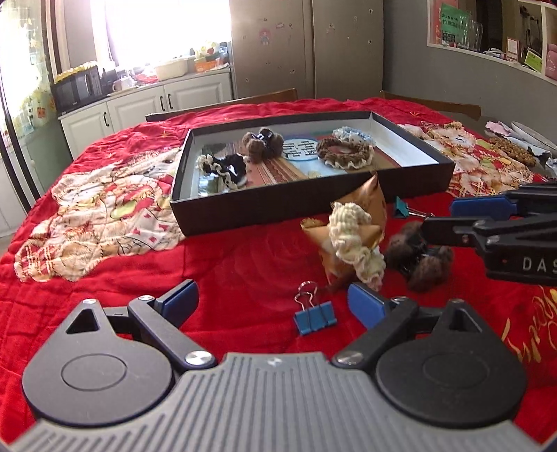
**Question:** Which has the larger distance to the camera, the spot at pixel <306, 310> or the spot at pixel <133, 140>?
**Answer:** the spot at pixel <133, 140>

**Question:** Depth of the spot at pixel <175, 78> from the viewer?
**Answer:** ~1489mm

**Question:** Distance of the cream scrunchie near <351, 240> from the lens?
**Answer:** ~165mm

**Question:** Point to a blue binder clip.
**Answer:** <315, 314>

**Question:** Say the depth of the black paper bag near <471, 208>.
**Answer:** I don't see any black paper bag in this image.

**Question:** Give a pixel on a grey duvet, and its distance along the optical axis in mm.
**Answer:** This image doesn't seem to have a grey duvet in it.

